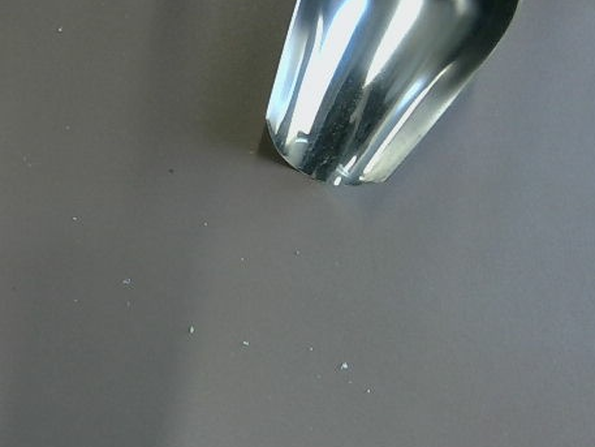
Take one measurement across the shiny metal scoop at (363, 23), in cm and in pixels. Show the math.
Physical span ≈ 9.0 cm
Endpoints: (296, 1), (482, 63)
Span in the image = √((482 − 296)² + (63 − 1)²) = 196 px
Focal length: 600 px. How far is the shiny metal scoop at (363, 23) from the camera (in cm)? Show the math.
Distance = focal length × physical span ÷ span in the image = 600 × 9.0 ÷ 196 = 27.6 cm
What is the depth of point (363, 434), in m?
0.30
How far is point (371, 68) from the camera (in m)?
0.29
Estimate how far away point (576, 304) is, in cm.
30.2
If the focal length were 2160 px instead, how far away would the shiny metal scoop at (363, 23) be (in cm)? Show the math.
Distance = focal length × physical span ÷ span in the image = 2160 × 9.0 ÷ 196 = 99.2 cm
